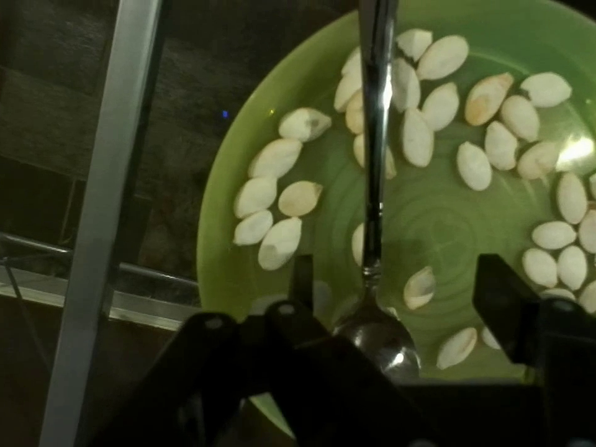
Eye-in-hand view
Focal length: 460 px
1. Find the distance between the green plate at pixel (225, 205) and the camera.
166 mm
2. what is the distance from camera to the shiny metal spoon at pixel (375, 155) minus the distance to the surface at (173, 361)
55 mm
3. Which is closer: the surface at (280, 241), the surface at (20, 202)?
the surface at (280, 241)
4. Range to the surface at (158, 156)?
196 mm
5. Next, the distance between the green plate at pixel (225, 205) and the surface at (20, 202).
888 mm
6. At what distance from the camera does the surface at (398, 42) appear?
159 mm
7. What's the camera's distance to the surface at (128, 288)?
208 mm
